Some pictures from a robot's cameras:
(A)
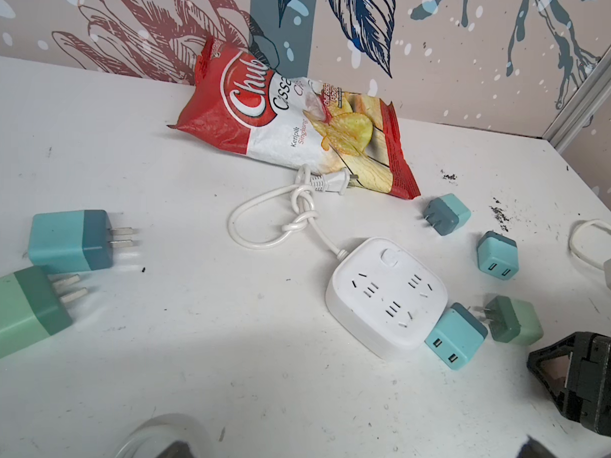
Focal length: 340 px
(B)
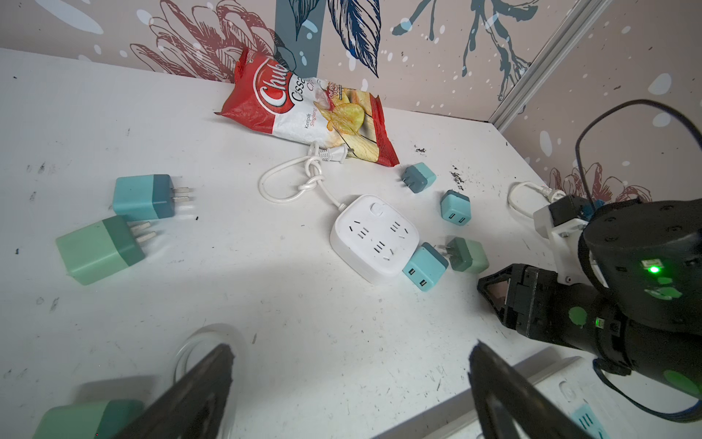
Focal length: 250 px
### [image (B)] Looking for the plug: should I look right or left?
left

